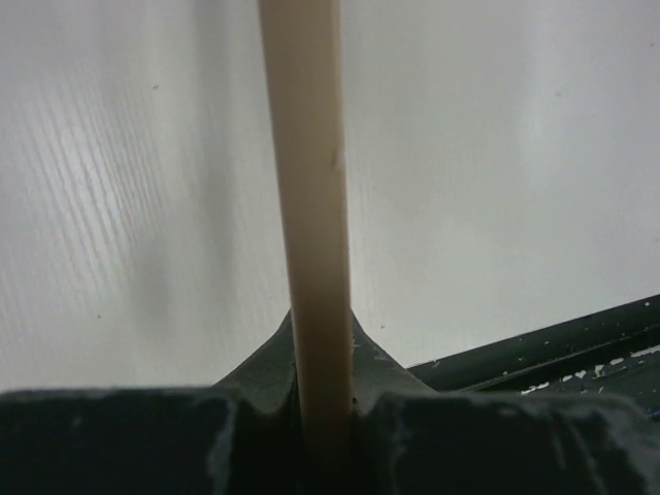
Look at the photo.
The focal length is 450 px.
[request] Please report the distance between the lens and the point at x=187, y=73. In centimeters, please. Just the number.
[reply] 19.2
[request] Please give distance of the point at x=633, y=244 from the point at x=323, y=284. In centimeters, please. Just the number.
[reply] 32.0
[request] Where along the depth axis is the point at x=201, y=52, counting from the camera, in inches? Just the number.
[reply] 7.6
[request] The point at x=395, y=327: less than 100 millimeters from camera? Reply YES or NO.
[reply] NO
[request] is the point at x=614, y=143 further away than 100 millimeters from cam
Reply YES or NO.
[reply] YES
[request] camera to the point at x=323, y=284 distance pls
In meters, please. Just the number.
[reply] 0.063
